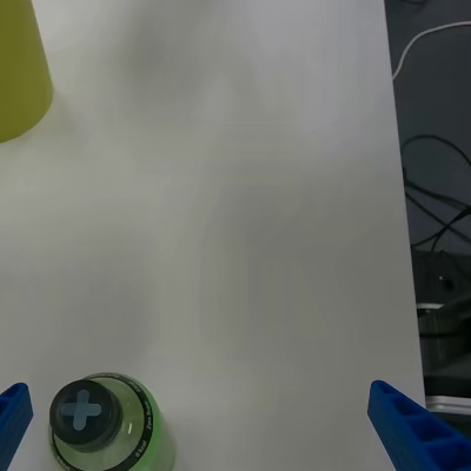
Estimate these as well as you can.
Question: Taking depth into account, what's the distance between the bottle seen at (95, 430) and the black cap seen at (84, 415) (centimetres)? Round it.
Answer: Around 1 centimetre, point to point.

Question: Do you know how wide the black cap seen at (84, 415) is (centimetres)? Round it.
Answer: 3 centimetres wide.

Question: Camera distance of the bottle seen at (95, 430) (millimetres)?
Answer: Its depth is about 206 millimetres.

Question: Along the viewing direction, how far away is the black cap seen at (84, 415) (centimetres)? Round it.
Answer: Approximately 21 centimetres.

